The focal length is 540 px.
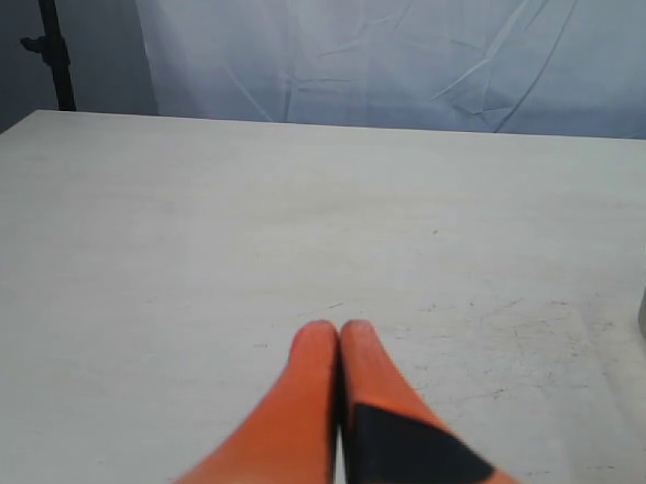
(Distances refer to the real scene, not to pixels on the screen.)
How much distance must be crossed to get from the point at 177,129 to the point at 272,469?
64.8 cm

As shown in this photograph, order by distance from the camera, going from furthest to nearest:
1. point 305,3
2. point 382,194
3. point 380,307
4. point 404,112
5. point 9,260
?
1. point 404,112
2. point 305,3
3. point 382,194
4. point 9,260
5. point 380,307

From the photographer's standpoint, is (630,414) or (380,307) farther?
(380,307)

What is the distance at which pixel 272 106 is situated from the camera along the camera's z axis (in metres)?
0.749

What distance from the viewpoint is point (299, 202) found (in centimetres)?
52.2

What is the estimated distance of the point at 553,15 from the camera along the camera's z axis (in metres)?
0.637

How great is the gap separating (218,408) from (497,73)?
55.4 centimetres

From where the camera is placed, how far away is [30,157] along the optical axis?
1.945 feet

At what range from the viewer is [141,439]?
30.8 cm

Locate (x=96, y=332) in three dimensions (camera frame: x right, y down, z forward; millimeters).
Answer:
(-153, 61, 375)

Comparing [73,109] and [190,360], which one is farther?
[73,109]

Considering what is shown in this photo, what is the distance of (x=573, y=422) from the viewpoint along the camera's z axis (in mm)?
320

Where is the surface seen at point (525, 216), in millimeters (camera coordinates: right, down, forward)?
(190, -24, 508)

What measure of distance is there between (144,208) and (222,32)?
30.8 centimetres

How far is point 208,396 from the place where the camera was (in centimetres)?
33.2

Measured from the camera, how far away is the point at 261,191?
53.9 cm

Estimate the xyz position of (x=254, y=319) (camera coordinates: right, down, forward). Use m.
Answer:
(-0.048, 0.055, 0.386)

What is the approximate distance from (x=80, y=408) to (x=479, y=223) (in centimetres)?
35.0

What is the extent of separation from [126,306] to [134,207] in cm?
14.2

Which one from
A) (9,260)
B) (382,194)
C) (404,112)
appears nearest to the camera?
(9,260)

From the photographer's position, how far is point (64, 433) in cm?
31.1

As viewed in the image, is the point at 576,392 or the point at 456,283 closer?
the point at 576,392

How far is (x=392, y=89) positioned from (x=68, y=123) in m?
0.412
